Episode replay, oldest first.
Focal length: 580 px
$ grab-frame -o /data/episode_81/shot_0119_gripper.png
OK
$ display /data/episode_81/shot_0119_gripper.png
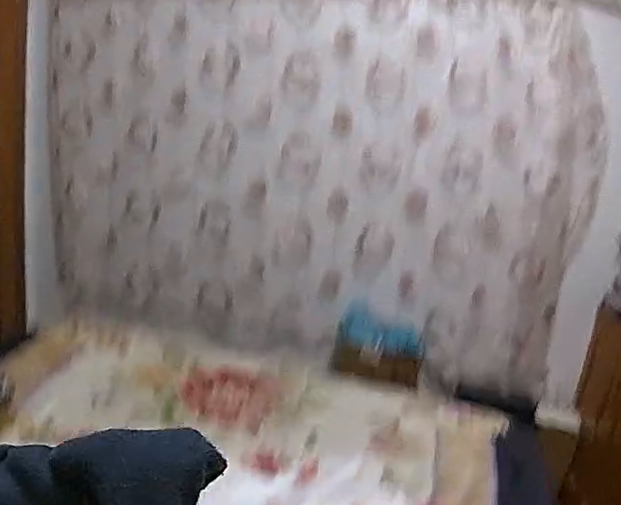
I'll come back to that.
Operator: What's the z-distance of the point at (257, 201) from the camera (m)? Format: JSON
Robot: {"result_m": 2.29}
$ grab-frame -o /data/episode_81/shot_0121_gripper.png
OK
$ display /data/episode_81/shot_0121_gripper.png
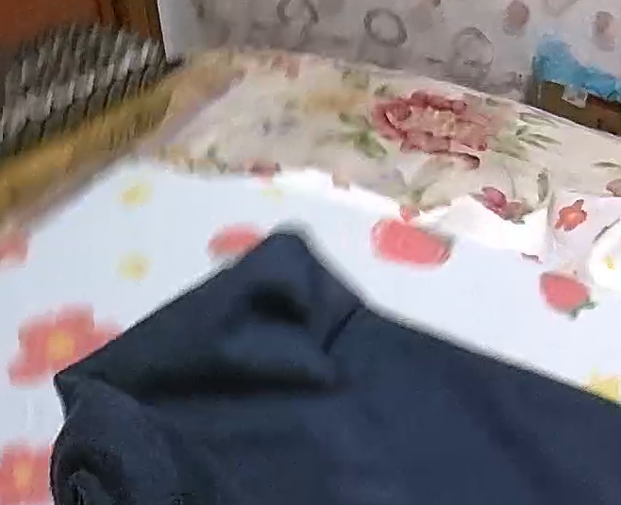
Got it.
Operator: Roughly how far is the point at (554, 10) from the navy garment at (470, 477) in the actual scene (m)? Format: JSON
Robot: {"result_m": 1.94}
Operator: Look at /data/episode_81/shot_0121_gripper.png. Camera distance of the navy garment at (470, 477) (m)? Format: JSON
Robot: {"result_m": 0.18}
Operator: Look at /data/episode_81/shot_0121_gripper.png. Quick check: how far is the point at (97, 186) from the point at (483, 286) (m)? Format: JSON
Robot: {"result_m": 0.25}
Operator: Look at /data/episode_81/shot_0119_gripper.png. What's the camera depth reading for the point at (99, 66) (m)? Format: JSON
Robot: {"result_m": 2.26}
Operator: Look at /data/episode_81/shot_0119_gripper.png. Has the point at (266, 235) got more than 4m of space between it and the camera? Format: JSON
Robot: {"result": false}
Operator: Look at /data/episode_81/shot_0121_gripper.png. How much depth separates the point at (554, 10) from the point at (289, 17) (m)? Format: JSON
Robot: {"result_m": 0.38}
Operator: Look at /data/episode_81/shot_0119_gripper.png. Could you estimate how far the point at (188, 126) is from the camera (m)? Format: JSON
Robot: {"result_m": 2.26}
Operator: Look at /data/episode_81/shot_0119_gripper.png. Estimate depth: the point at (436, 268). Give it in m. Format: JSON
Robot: {"result_m": 2.22}
